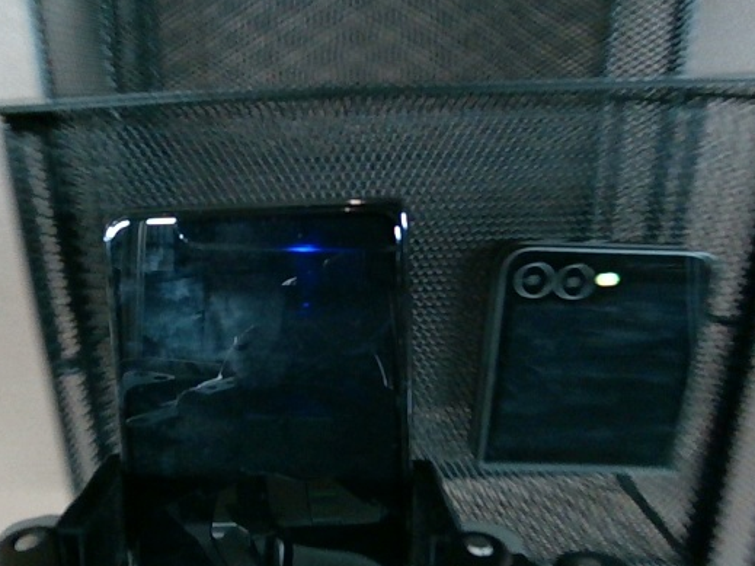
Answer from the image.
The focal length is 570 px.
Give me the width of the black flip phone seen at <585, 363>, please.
Width-wise, the black flip phone seen at <585, 363> comes in at 7.2 cm.

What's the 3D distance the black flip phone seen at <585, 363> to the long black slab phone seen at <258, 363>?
The straight-line distance between the black flip phone seen at <585, 363> and the long black slab phone seen at <258, 363> is 11.6 cm.

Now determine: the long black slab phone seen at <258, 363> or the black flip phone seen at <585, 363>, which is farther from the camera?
Between the long black slab phone seen at <258, 363> and the black flip phone seen at <585, 363>, the one lying at greater depth is the black flip phone.

